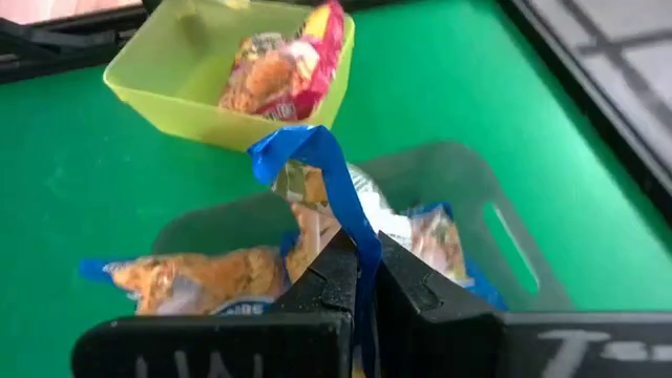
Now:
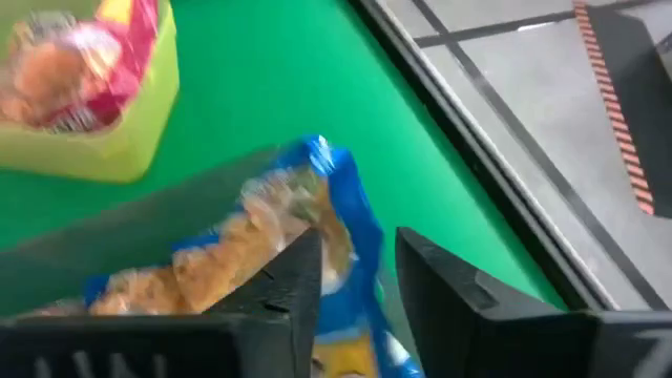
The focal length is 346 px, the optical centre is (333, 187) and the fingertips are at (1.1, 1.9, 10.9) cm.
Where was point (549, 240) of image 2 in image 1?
out of view
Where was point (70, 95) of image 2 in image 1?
[278, 93]
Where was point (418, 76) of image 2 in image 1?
[582, 86]
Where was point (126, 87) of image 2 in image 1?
[320, 87]
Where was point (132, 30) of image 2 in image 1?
[326, 45]
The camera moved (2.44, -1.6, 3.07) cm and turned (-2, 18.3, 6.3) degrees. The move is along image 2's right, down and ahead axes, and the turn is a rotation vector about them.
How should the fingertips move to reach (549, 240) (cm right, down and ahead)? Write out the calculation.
Match in image 1: out of view, so can't triangulate
Estimated depth ≈ 26.3 cm
Right of the camera ≈ 16.6 cm
Down from the camera ≈ 4.1 cm
From the fingertips = (right, down, depth) - fingertips = (16.6, 4.1, 26.3) - (1.1, 1.9, 10.9) = (15.5, 2.2, 15.4) cm
Between the fingers? no
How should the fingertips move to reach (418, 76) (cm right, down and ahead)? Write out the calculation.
Match in image 1: (582, 86)
Lens distortion: small, but the parallax is too slight for a reliable depth
Estimated depth ≈ 31.9 cm
Right of the camera ≈ 7.9 cm
Down from the camera ≈ -10.4 cm
From the fingertips = (right, down, depth) - fingertips = (7.9, -10.4, 31.9) - (1.1, 1.9, 10.9) = (6.8, -12.3, 21.0) cm
Between the fingers? no
